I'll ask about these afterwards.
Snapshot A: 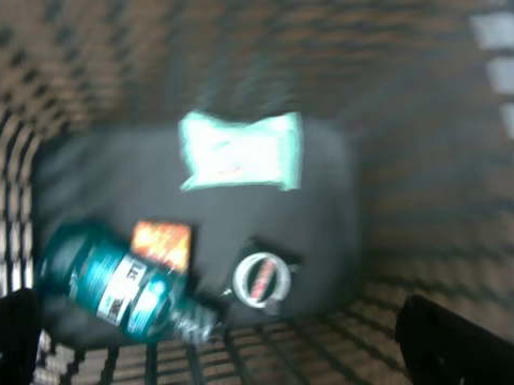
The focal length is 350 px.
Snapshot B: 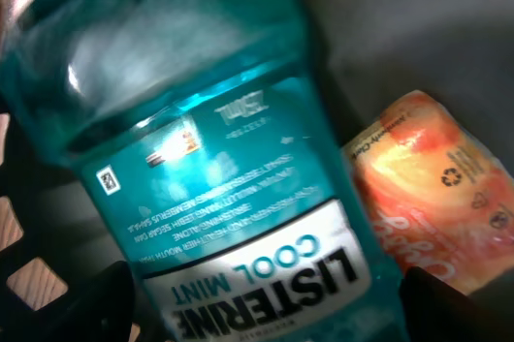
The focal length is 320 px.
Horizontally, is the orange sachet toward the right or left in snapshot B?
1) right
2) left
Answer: 1) right
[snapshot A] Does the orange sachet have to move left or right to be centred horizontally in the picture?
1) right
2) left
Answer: 1) right
